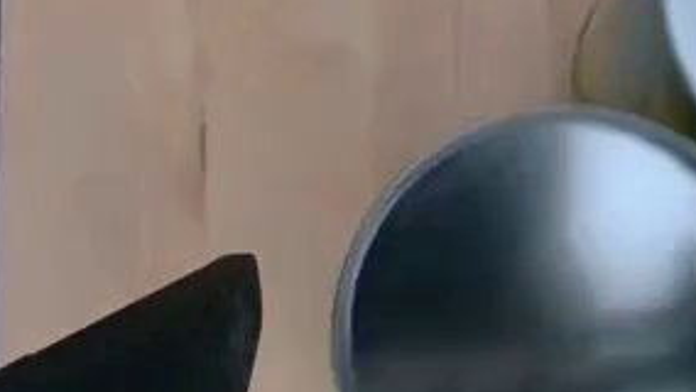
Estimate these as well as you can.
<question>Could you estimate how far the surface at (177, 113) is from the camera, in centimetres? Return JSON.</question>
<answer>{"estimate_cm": 22.0}</answer>
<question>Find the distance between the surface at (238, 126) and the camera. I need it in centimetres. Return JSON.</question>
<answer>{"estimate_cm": 21.7}</answer>
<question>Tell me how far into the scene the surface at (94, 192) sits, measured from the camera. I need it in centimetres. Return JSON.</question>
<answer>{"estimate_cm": 22.3}</answer>
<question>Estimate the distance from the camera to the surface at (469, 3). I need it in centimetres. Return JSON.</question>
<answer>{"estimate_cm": 20.9}</answer>
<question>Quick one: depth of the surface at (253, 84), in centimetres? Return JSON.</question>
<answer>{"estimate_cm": 21.7}</answer>
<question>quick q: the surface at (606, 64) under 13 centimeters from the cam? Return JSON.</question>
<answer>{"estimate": false}</answer>
